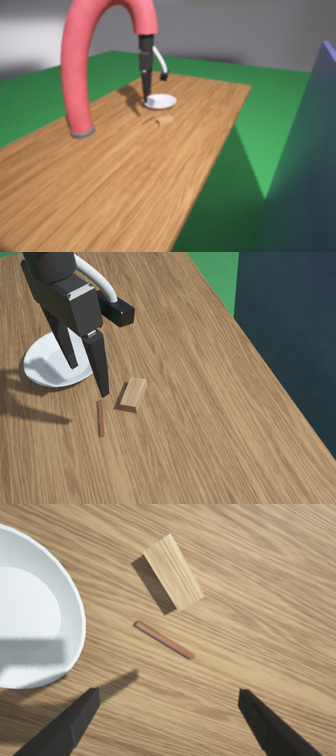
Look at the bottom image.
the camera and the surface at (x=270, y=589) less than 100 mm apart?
No.
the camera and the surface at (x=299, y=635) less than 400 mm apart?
Yes.
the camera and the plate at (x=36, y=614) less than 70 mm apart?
No.
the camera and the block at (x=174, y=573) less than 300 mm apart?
Yes.
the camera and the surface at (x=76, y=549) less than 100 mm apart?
No.
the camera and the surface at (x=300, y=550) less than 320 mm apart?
Yes.
